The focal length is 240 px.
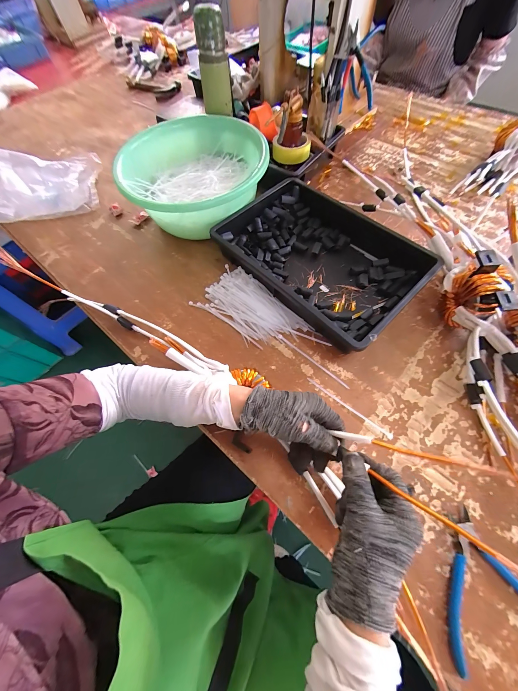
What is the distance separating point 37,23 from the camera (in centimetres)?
107.2

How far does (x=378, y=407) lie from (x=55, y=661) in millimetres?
417

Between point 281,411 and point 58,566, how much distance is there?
23.4cm

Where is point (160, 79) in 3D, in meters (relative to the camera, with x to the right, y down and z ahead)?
(-0.364, -0.988, 0.883)

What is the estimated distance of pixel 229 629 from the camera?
0.38 metres

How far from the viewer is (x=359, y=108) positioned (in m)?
0.73

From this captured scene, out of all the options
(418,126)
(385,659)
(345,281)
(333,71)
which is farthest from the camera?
(418,126)

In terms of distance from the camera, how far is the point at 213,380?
306 mm

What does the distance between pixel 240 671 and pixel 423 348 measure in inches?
21.81

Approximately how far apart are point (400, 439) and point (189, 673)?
1.295 feet

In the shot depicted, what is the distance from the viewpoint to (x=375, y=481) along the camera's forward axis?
0.825ft

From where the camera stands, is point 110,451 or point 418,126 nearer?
point 418,126

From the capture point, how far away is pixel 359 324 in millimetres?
419

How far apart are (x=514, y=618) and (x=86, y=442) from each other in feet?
4.21

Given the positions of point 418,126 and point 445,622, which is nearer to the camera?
point 445,622

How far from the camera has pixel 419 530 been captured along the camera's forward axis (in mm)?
217

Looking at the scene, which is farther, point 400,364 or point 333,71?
point 333,71

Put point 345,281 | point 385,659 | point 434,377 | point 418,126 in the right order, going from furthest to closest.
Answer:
point 418,126
point 345,281
point 434,377
point 385,659

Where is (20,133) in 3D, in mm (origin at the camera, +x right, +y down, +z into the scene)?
(-763, -679, 763)

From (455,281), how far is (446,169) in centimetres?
44.5

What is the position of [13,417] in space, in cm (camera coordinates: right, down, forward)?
(-23.0, 6.8, 22.4)

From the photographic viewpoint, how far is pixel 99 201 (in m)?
0.61

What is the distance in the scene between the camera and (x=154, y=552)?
1.190 ft
